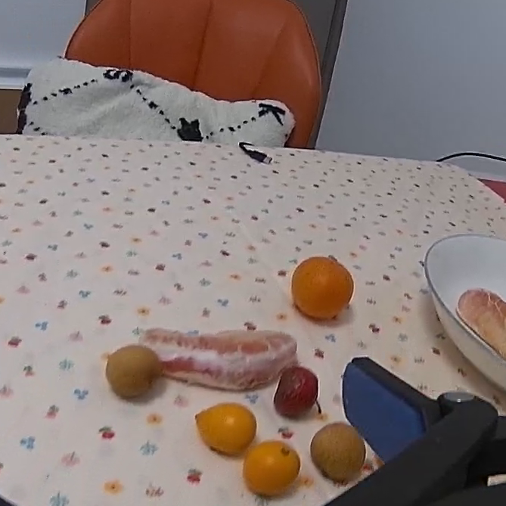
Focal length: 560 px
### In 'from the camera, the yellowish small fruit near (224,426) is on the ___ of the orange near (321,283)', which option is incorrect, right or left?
right

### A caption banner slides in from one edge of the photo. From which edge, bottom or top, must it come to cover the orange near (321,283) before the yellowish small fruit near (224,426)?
top

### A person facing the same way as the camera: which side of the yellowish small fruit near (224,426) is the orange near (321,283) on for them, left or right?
right

